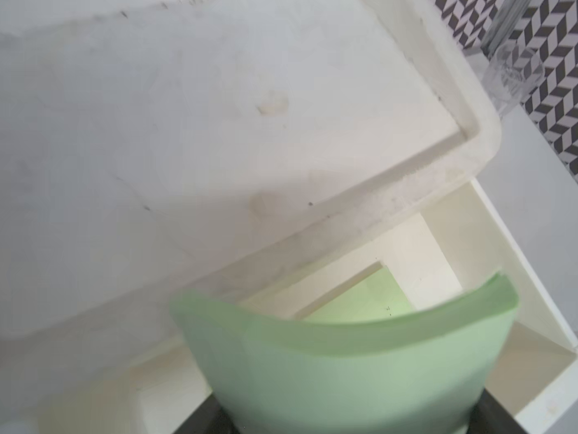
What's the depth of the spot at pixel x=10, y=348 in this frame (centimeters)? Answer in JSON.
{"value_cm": 12.1}

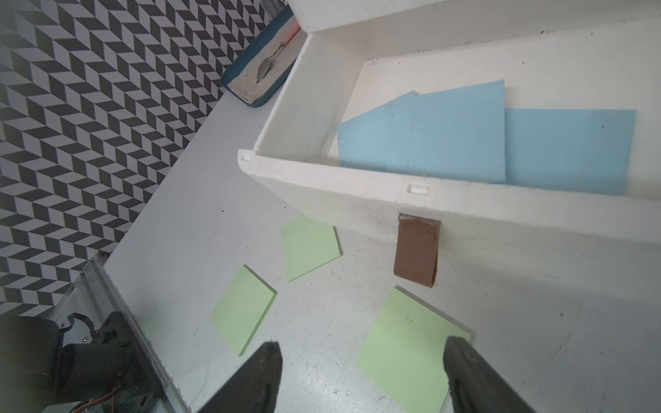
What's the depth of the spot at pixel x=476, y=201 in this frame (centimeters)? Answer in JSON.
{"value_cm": 9.4}

